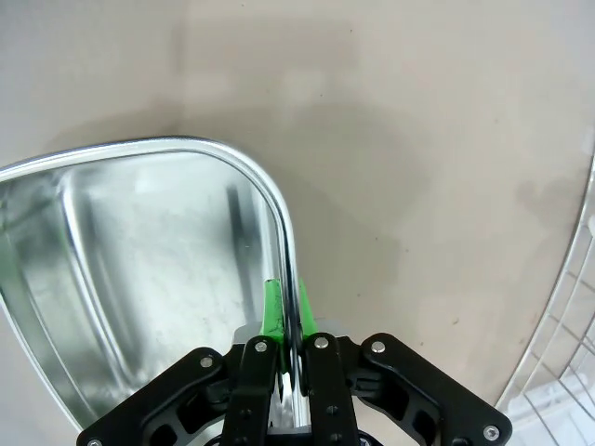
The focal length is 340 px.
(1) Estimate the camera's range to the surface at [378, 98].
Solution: about 0.141m
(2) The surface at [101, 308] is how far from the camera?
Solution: about 0.165m
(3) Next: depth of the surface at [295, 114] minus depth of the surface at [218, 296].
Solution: about -0.025m
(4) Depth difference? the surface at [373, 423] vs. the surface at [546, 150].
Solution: about 0.059m
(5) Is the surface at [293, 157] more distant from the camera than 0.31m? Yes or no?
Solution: no
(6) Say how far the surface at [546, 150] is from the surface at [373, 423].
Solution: about 0.215m
